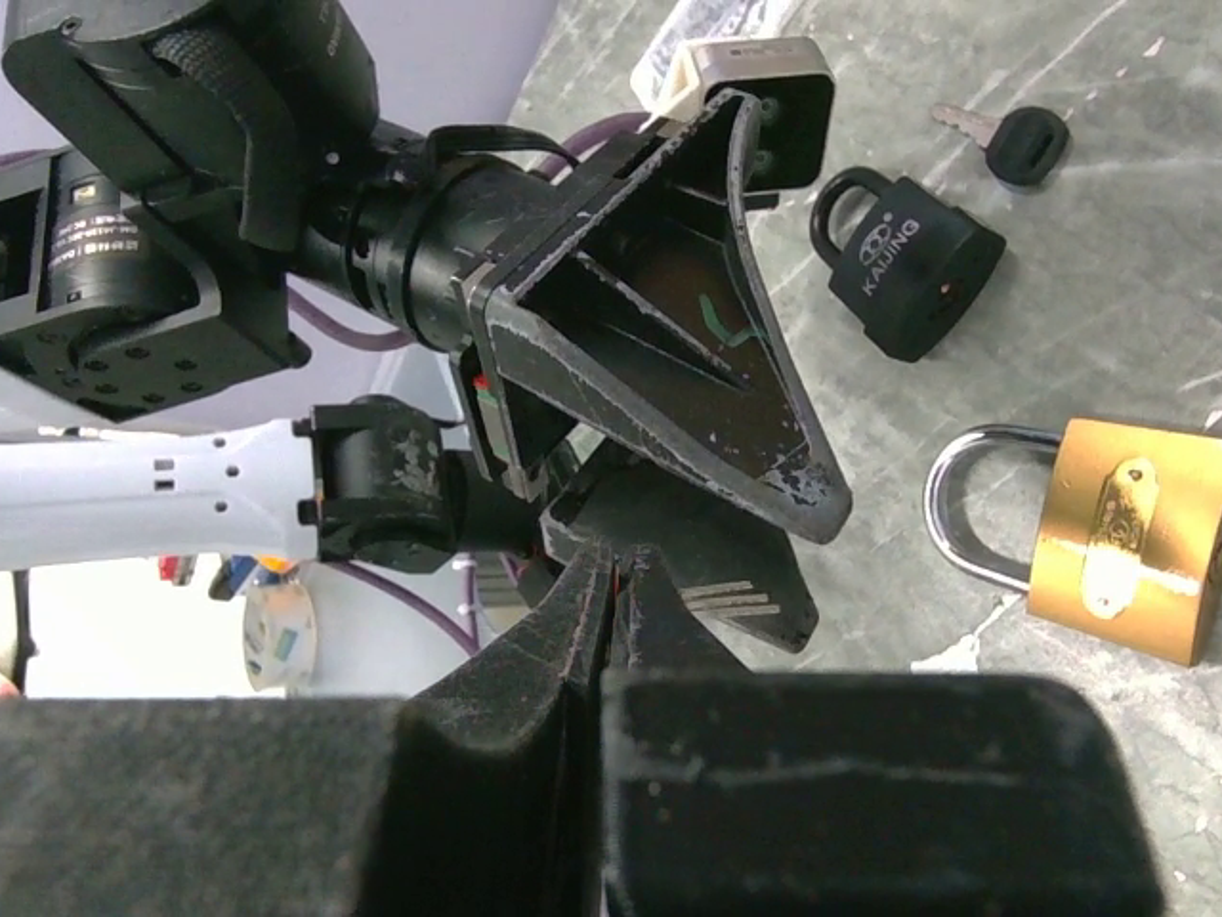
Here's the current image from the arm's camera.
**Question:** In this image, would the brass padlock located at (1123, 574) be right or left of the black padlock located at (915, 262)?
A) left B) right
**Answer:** B)

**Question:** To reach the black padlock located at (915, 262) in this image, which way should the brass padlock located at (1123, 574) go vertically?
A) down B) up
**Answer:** B)

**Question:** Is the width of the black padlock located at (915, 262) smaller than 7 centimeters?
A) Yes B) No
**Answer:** A)

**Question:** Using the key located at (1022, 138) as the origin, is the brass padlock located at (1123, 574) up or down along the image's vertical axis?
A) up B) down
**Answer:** B)

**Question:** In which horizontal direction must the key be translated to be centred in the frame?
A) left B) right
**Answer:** A)

